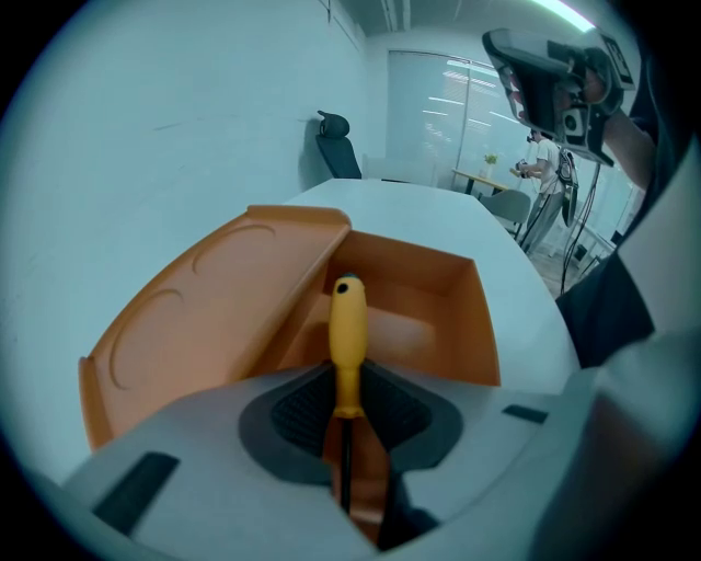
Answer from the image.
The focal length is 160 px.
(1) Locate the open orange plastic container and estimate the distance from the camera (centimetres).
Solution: (438, 286), 16 cm
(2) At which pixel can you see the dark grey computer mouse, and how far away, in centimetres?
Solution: The camera can't see the dark grey computer mouse from here.
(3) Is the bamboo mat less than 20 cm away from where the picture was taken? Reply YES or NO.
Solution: No bamboo mat in view, so I can't say.
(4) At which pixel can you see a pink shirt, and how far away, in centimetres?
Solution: I can't tell, because I don't see any pink shirt.
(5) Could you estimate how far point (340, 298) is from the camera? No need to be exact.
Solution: 11 cm
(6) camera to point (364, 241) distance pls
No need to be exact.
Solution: 16 cm
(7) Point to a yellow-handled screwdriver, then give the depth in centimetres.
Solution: (348, 329), 10 cm
